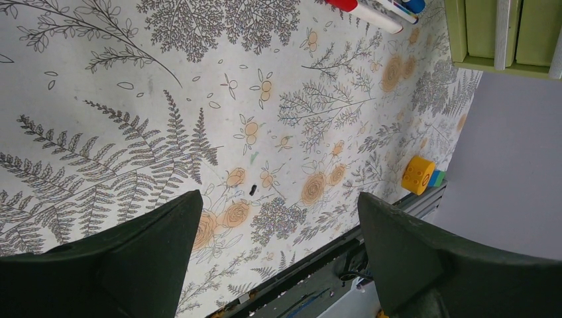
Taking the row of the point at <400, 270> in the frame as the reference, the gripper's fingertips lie above it.
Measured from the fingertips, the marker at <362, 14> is 0.212 metres away.
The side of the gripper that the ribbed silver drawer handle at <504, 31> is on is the right.
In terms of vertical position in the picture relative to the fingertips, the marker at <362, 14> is further up.
